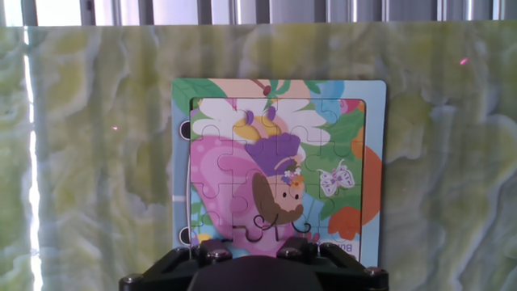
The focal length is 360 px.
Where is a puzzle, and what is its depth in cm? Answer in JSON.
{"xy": [284, 161], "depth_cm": 26.0}
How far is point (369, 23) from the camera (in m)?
0.254
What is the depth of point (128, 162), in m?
0.263
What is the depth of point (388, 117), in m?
0.261
